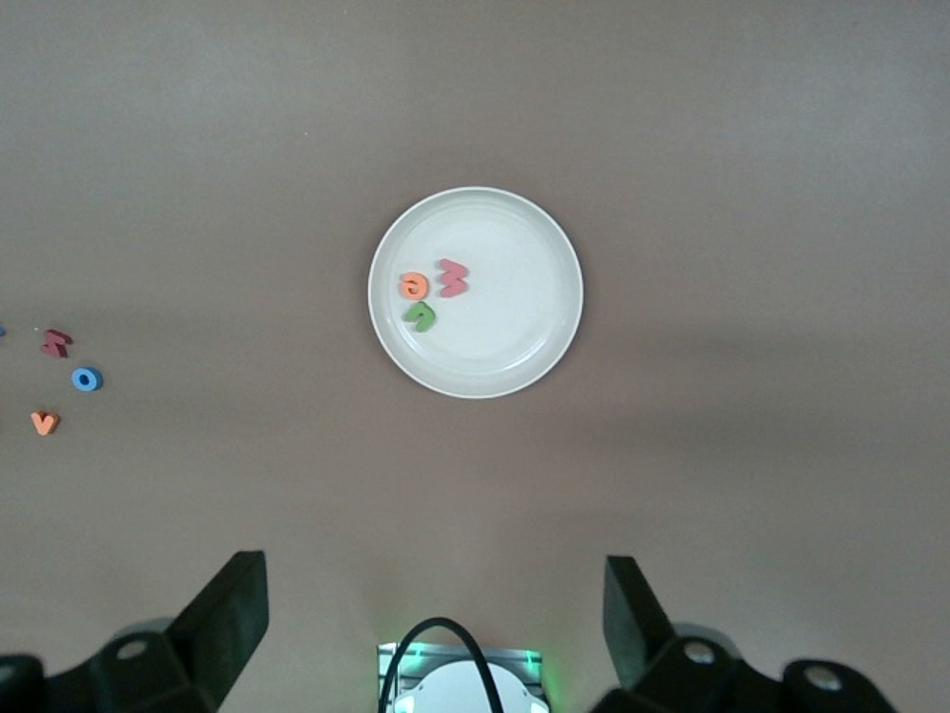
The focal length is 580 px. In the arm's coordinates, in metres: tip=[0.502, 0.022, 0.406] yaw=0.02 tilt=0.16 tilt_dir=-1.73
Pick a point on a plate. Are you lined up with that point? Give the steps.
Plate: pixel (477, 285)
Where the gripper would land: (474, 307)
Error right in the picture ≈ 0.003 m
Error up in the picture ≈ 0.021 m
Picture right, in the arm's axes = (cos(yaw), sin(yaw)) = (cos(0.02), sin(0.02)) = (1.000, 0.020)
Picture up, in the arm's axes = (-sin(yaw), cos(yaw)) = (-0.020, 1.000)
Move = error right × picture right + error up × picture up = 0.003 × (1.000, 0.020) + 0.021 × (-0.020, 1.000) = (0.003, 0.021) m
Goal = tip + move = (0.502, 0.022) + (0.003, 0.021) = (0.505, 0.043) m
Distance to move = √(0.003² + 0.021²) = 0.021 m
Lined up (within 0.02 m)? 0.021 ≥ 0.02, so no
